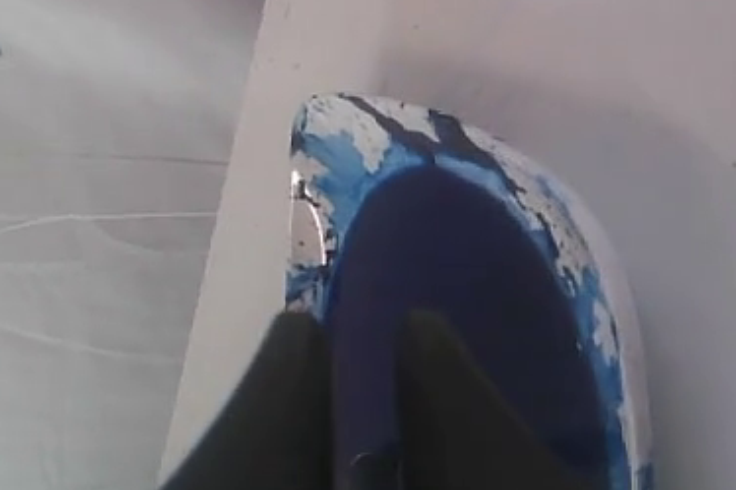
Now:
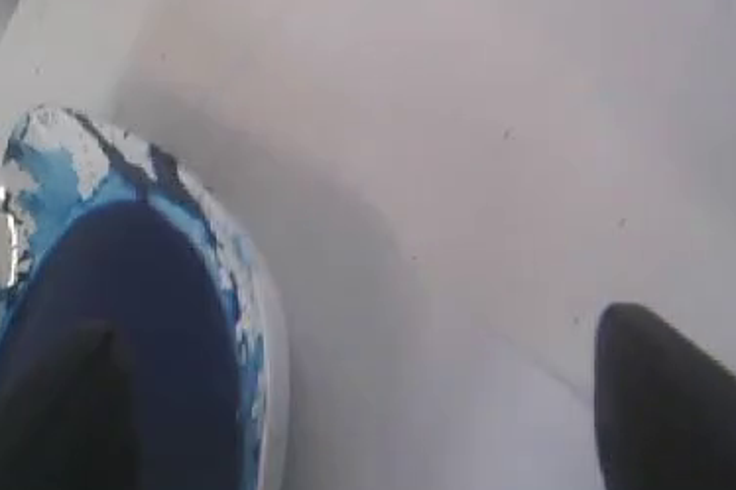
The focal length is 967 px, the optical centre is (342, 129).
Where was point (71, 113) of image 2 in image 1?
[344, 96]
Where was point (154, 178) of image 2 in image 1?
[437, 140]
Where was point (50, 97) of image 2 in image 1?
[317, 88]
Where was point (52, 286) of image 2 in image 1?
[359, 258]
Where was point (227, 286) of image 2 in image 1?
[537, 226]
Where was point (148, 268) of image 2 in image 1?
[451, 226]
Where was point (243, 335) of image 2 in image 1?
[565, 270]
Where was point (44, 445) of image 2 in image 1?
on the gripper
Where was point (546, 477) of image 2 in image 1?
out of view
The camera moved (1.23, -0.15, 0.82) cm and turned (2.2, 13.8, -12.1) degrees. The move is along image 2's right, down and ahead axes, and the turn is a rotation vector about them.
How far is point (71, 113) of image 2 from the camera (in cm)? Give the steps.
Match in image 1: (344, 96)
Lens distortion: small
Without the rotation = (344, 96) rotated by (-2.2, -13.8, 12.1) degrees = (112, 109)
Shift in x = 112 - 71 = 41 px
Pixels from centre = 112 - 342 = -230 px
Depth = (focal length × move right - pixels from centre × move ahead) / shift = (967 × 1.23 - (-230) × 0.82) / 41 = (1189.41 - (-188.6)) / 41 = 1378.01 / 41 = 33.6 cm
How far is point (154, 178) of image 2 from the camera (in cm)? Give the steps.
Match in image 1: (437, 140)
Lens distortion: small
Without the rotation = (437, 140) rotated by (-2.2, -13.8, 12.1) degrees = (196, 172)
Shift in x = 196 - 154 = 42 px
Pixels from centre = 196 - 342 = -146 px
Depth = (focal length × move right - pixels from centre × move ahead) / shift = (967 × 1.23 - (-146) × 0.82) / 42 = (1189.41 - (-119.72)) / 42 = 1309.13 / 42 = 31.2 cm
